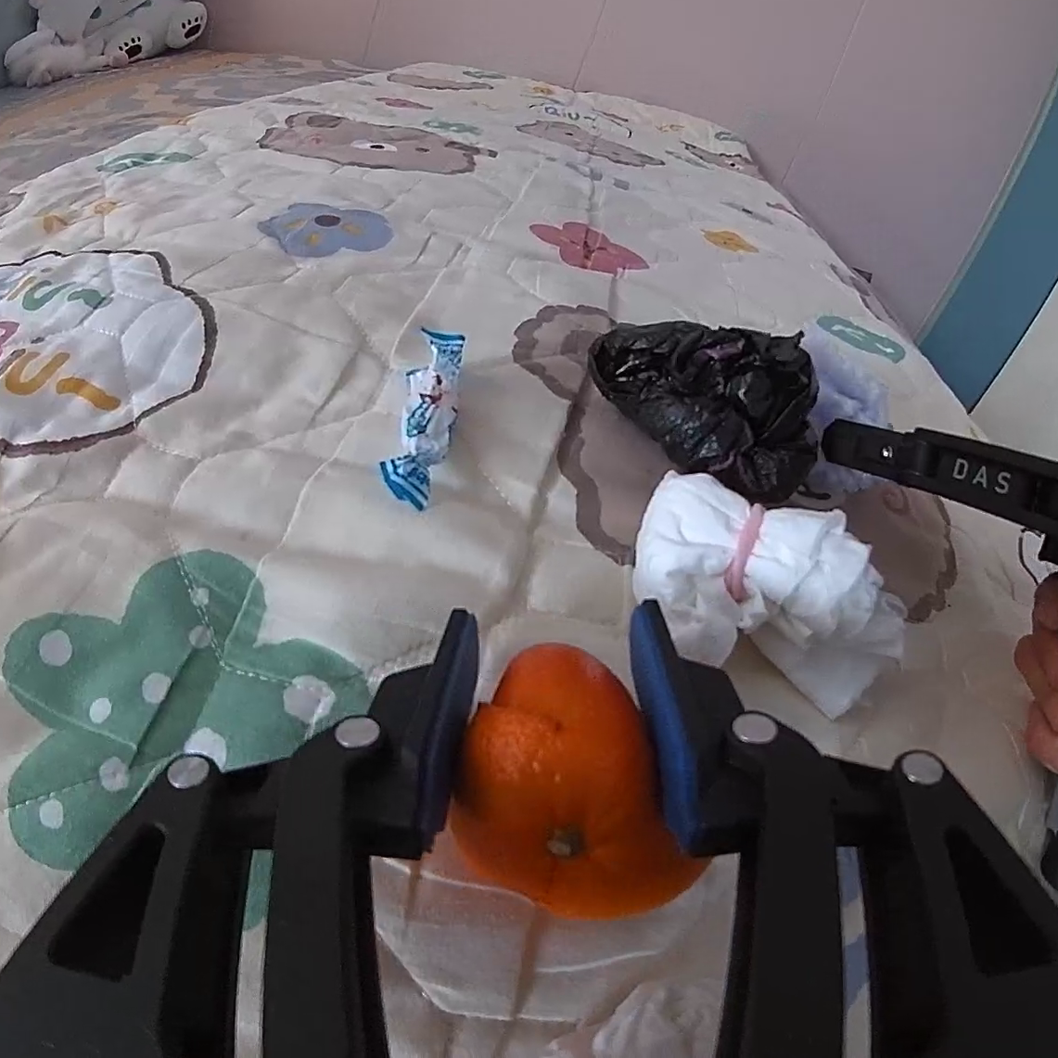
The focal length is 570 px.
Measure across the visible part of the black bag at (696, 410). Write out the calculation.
Physical size: about 6.8 cm
Opposite edges: (610, 401), (808, 422)
Size in pixels = sqrt((808 - 610)^2 + (422 - 401)^2) = 199 px
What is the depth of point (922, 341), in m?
1.453
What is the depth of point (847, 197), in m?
1.264
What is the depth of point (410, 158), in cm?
44.2
